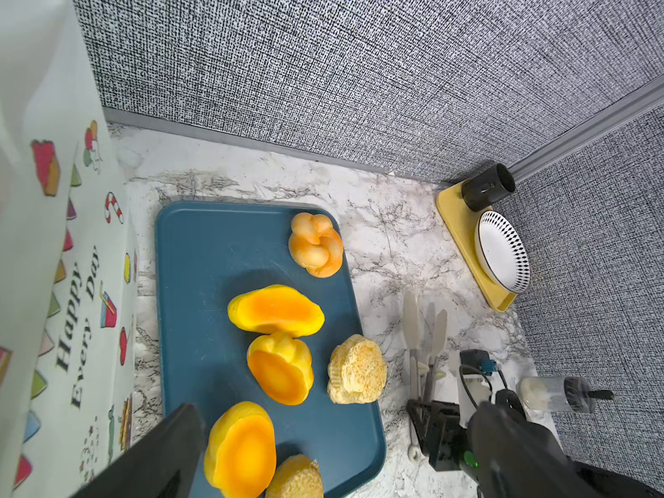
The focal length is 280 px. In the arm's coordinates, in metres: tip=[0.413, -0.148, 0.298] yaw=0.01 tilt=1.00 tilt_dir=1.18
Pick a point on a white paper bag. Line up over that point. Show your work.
White paper bag: pixel (8, 217)
Spot straight below the gripper: (200, 395)
Error right in the image ≈ -0.104 m
Error up in the image ≈ 0.055 m
Image right, in the arm's axes = (cos(yaw), sin(yaw)) = (cos(0.01), sin(0.01)) = (1.000, 0.010)
Image up, in the arm's axes = (-sin(yaw), cos(yaw)) = (-0.010, 1.000)
Move = error right · image right + error up · image up = -0.104 · (1.000, 0.010) + 0.055 · (-0.010, 1.000) = (-0.105, 0.054) m
New position = tip + move = (0.413, -0.148) + (-0.105, 0.054) = (0.308, -0.094) m
Length of the move = √((-0.105)² + 0.054²) = 0.118 m
Lined up to begin with (within 0.02 m)? 0.118 ≥ 0.02, so no
